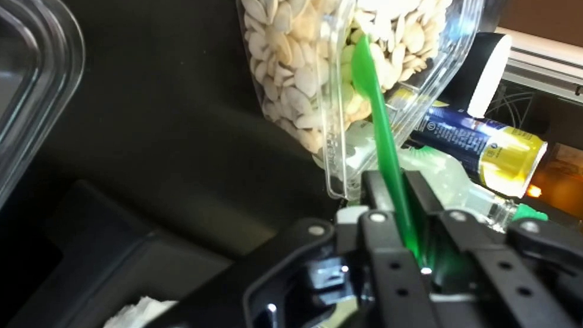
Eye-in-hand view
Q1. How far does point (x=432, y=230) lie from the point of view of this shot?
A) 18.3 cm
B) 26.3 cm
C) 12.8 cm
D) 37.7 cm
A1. C) 12.8 cm

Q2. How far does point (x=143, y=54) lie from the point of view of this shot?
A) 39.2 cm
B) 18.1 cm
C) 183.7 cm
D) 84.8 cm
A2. B) 18.1 cm

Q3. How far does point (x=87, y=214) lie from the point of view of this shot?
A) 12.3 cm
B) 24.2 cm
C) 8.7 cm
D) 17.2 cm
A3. D) 17.2 cm

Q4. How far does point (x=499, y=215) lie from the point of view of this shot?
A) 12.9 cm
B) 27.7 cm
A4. B) 27.7 cm

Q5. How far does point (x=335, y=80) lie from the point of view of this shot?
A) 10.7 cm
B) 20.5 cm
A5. B) 20.5 cm

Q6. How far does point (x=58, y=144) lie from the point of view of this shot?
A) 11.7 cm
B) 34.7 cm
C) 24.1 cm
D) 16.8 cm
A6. D) 16.8 cm

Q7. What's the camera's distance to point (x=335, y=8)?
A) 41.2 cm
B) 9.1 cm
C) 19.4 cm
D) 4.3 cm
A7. C) 19.4 cm

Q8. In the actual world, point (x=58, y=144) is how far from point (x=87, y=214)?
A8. 2.9 cm

